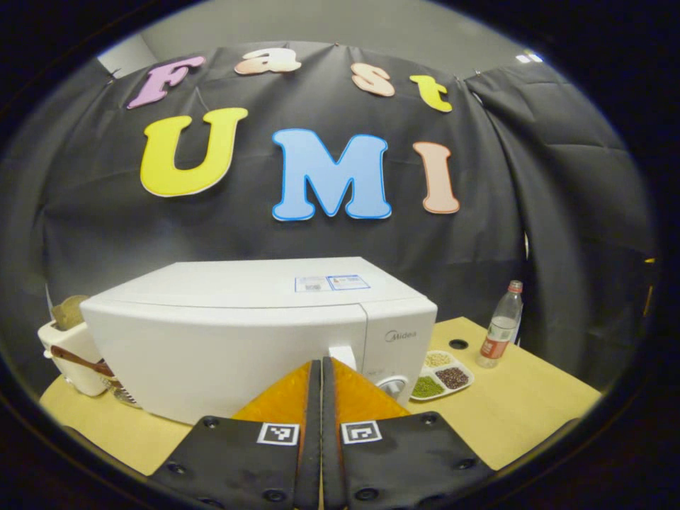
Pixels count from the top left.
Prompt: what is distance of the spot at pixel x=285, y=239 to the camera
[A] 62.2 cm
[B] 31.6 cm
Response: A

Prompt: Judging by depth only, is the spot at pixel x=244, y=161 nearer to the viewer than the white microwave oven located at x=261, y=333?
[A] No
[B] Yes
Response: A

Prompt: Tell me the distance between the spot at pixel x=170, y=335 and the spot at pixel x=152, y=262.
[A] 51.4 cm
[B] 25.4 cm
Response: A

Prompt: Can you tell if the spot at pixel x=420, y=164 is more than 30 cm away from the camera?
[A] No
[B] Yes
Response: B

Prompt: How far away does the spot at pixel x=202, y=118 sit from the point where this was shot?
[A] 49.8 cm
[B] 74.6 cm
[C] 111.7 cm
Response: A

